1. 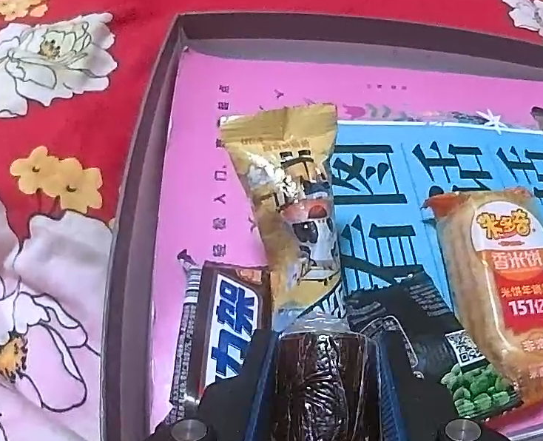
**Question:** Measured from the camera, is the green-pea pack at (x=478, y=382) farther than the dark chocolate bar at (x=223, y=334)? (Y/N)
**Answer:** N

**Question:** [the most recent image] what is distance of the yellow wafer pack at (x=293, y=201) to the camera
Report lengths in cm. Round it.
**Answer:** 14 cm

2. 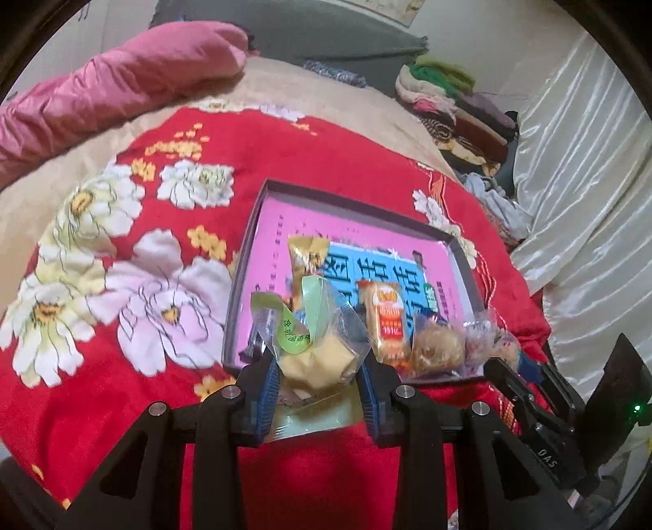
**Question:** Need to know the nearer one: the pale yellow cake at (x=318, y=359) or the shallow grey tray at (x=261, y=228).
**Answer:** The pale yellow cake

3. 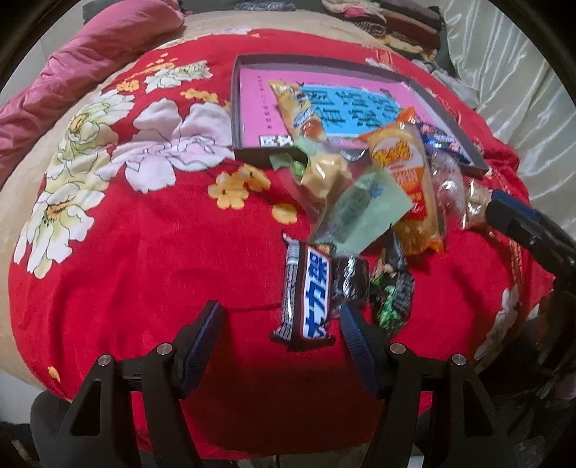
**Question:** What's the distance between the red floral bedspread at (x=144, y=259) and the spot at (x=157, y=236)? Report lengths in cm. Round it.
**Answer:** 2 cm

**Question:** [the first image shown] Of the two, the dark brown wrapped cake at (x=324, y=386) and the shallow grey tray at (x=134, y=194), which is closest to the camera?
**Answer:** The dark brown wrapped cake

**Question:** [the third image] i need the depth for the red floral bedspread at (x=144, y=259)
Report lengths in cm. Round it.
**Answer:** 13 cm

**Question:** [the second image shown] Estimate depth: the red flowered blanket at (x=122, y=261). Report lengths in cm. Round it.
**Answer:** 20 cm

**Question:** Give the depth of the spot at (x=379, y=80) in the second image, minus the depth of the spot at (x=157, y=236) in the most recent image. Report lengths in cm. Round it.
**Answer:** 129 cm

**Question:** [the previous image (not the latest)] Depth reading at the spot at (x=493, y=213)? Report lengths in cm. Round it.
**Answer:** 118 cm

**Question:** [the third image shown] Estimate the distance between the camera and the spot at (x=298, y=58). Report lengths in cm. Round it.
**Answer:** 24 cm

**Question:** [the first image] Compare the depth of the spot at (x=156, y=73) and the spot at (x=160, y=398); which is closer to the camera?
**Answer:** The spot at (x=160, y=398)

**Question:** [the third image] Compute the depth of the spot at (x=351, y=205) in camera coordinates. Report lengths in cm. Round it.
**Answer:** 14 cm

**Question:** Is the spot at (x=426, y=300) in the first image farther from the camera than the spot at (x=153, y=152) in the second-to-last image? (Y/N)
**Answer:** N

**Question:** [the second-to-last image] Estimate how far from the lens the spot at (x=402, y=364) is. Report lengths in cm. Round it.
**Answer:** 21 cm

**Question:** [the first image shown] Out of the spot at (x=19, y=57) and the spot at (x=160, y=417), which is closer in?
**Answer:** The spot at (x=160, y=417)

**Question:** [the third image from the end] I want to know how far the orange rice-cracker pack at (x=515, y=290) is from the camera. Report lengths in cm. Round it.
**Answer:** 15 cm

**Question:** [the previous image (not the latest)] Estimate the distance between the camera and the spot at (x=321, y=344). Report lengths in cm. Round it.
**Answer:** 9 cm

